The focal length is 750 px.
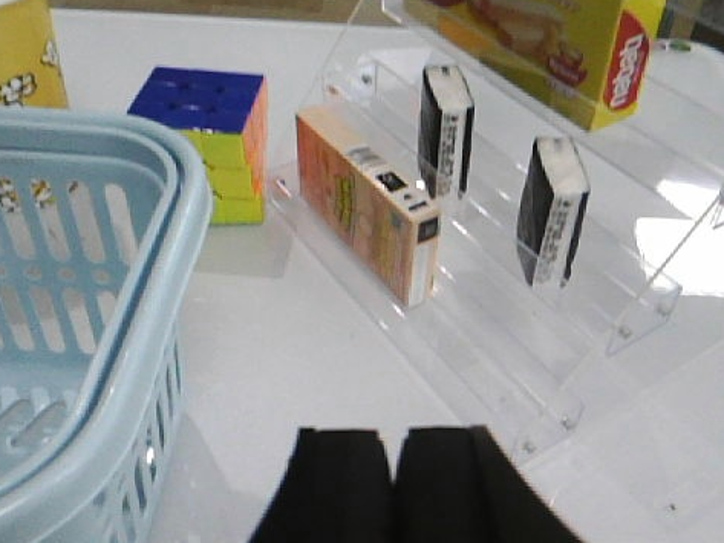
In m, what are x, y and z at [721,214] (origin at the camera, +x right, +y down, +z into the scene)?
(0.184, -0.029, 0.385)

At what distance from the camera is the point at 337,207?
568 mm

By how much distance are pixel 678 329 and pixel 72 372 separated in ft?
1.35

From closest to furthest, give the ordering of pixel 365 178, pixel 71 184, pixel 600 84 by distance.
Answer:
1. pixel 71 184
2. pixel 600 84
3. pixel 365 178

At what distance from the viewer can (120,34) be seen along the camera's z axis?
32.76 inches

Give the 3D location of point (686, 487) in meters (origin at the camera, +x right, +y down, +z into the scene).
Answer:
(0.192, 0.128, 0.443)

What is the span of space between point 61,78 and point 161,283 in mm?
359

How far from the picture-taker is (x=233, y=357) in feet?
1.67

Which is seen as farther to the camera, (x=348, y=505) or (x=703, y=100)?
(x=703, y=100)

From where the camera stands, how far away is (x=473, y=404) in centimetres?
48.2

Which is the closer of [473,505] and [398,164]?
[473,505]

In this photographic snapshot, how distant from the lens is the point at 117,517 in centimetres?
33.8

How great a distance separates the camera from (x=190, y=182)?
0.34 meters

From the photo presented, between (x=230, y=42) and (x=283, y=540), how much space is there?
0.80 metres

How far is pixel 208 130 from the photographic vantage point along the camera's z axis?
0.54 metres

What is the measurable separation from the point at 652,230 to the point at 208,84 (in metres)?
0.37

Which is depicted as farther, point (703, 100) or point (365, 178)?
point (703, 100)

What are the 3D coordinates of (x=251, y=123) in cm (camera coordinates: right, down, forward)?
(-8.2, -11.1, 56.7)

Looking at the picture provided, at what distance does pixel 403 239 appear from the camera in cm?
49.7

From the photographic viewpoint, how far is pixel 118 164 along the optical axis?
1.233 ft

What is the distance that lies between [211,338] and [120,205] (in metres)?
0.14

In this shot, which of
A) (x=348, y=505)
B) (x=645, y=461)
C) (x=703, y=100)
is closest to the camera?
(x=348, y=505)

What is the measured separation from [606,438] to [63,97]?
18.23 inches
